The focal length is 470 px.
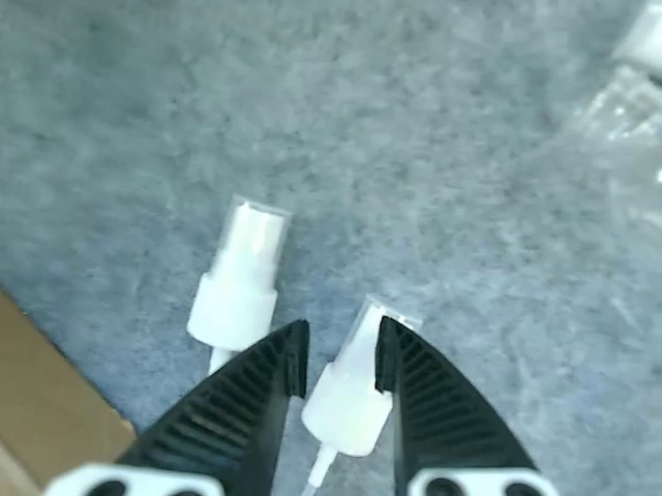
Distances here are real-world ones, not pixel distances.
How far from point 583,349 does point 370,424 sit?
6.3cm

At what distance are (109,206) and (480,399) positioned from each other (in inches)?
4.94

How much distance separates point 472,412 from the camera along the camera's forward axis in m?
0.093

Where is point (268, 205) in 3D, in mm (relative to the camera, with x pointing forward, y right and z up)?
(140, -22, 13)

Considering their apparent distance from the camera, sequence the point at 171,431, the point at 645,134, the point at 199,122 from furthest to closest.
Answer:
the point at 199,122
the point at 645,134
the point at 171,431

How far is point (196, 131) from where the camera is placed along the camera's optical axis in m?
0.142

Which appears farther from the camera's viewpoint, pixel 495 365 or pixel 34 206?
pixel 34 206

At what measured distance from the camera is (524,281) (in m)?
0.130

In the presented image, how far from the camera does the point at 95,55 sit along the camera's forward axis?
14.4 cm

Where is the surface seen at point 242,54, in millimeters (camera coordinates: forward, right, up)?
(136, -29, 57)

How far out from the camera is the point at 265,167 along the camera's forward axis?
0.139m

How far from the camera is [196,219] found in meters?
0.146

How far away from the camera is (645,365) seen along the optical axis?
0.127 metres

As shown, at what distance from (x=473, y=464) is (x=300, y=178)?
89 millimetres

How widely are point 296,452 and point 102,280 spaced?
8.5 centimetres

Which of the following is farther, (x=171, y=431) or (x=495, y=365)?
(x=495, y=365)

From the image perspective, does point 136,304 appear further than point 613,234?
Yes

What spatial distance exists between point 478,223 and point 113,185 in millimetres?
114

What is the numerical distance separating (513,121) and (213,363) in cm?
10.8

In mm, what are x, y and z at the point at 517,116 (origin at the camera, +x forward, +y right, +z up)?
(125, 47, 35)

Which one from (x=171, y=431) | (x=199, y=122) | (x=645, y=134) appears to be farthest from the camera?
(x=199, y=122)

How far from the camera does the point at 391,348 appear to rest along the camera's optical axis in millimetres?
115

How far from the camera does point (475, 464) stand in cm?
8.0
